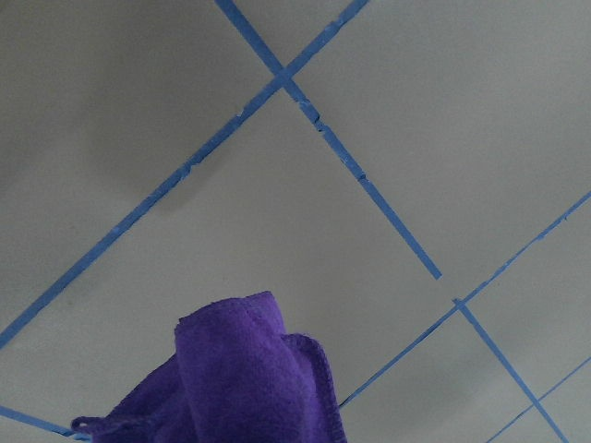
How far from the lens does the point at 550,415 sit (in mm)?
864

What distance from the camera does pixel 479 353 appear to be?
64.9cm

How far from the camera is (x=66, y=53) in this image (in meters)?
0.286

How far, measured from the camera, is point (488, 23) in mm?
388

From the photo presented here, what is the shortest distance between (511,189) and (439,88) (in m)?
0.179

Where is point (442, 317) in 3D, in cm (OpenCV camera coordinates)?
(19.7, 12.6, 57.6)

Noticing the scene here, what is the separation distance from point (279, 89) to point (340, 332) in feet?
0.986

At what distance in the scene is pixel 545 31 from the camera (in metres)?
0.415

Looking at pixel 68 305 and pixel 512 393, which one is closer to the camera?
pixel 68 305

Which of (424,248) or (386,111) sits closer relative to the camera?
(386,111)

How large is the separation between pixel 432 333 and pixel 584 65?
1.193 ft

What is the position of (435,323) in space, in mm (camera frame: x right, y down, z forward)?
(187, 133, 576)

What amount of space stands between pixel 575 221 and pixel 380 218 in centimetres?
31.5

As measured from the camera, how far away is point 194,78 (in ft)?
1.057

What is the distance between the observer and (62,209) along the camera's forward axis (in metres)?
0.333

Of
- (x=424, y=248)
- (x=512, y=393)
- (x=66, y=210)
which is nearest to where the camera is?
(x=66, y=210)

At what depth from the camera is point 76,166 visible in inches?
12.67

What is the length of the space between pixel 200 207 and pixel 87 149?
100 mm

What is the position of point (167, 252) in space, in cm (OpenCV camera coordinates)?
(-11.4, 2.5, 38.3)

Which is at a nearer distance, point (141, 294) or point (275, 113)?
point (275, 113)

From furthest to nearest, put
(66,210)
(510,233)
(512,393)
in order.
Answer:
1. (512,393)
2. (510,233)
3. (66,210)

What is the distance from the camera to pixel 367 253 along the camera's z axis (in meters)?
0.471

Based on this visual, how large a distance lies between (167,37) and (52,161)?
12.4 cm
